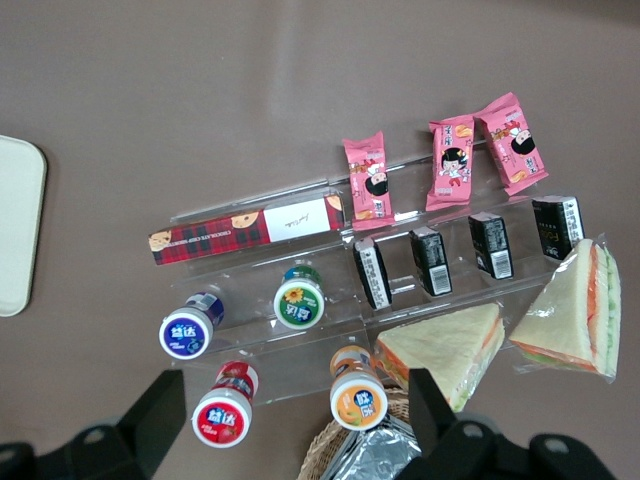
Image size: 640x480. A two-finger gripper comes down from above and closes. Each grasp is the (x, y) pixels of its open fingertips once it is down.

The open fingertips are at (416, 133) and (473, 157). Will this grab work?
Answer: Yes

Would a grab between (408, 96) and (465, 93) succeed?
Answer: No

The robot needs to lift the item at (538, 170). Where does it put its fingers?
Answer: [[418, 178], [474, 148]]

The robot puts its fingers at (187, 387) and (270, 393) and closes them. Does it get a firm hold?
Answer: Yes

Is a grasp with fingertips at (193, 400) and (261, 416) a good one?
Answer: Yes

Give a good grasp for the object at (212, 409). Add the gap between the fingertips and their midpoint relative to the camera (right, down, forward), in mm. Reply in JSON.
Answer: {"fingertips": [[192, 393], [262, 418]], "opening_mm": 77, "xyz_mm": [-100, 172, 397]}

